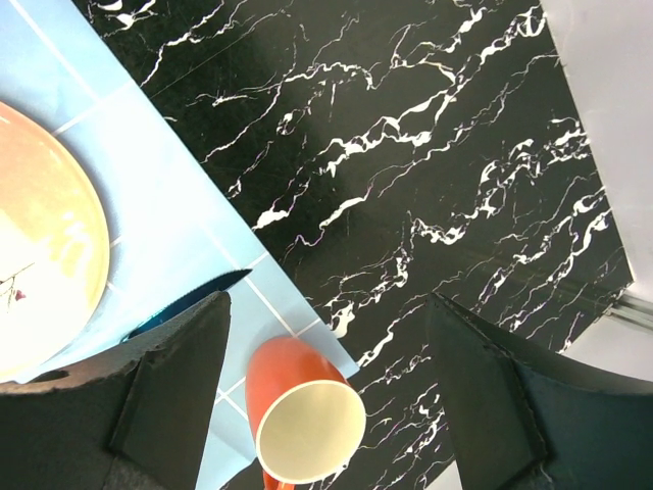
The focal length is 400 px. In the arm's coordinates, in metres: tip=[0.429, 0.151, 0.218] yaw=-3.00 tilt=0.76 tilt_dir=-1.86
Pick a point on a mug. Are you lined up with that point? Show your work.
Mug: pixel (304, 410)
Spot straight below the gripper: (238, 230)
Offset right in the picture ≈ 0.040 m
Offset up in the picture ≈ -0.149 m
Picture right, in the arm's axes = (cos(yaw), sin(yaw)) = (cos(-3.00), sin(-3.00)) = (-0.990, -0.141)
Picture up, in the arm's axes = (-sin(yaw), cos(yaw)) = (0.141, -0.990)
Move = offset right · picture right + offset up · picture up = 0.040 · (-0.990, -0.141) + (-0.149) · (0.141, -0.990) = (-0.061, 0.142) m
New position = tip + move = (0.429, 0.151) + (-0.061, 0.142) = (0.368, 0.293) m
Length of the move = √((-0.061)² + 0.142²) = 0.155 m
Lined up (within 0.02 m)? 0.155 ≥ 0.02, so no
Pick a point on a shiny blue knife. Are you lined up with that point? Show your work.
Shiny blue knife: pixel (228, 280)
Spot straight below the gripper: (238, 230)
Offset right in the picture ≈ -0.010 m
Offset up in the picture ≈ -0.042 m
Picture right, in the arm's axes = (cos(yaw), sin(yaw)) = (cos(-3.00), sin(-3.00)) = (-0.990, -0.141)
Picture up, in the arm's axes = (-sin(yaw), cos(yaw)) = (0.141, -0.990)
Move = offset right · picture right + offset up · picture up = -0.010 · (-0.990, -0.141) + (-0.042) · (0.141, -0.990) = (0.004, 0.043) m
New position = tip + move = (0.429, 0.151) + (0.004, 0.043) = (0.433, 0.194) m
Length of the move = √(0.004² + 0.043²) = 0.043 m
Lined up (within 0.02 m)? 0.043 ≥ 0.02, so no
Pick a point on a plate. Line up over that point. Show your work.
Plate: pixel (53, 222)
Spot straight below the gripper: (238, 230)
Offset right in the picture ≈ -0.129 m
Offset up in the picture ≈ 0.014 m
Picture right, in the arm's axes = (cos(yaw), sin(yaw)) = (cos(-3.00), sin(-3.00)) = (-0.990, -0.141)
Picture up, in the arm's axes = (-sin(yaw), cos(yaw)) = (0.141, -0.990)
Move = offset right · picture right + offset up · picture up = -0.129 · (-0.990, -0.141) + 0.014 · (0.141, -0.990) = (0.130, 0.004) m
New position = tip + move = (0.429, 0.151) + (0.130, 0.004) = (0.559, 0.155) m
Length of the move = √(0.130² + 0.004²) = 0.130 m
Lined up before the move (within 0.02 m)? 0.130 ≥ 0.02, so no
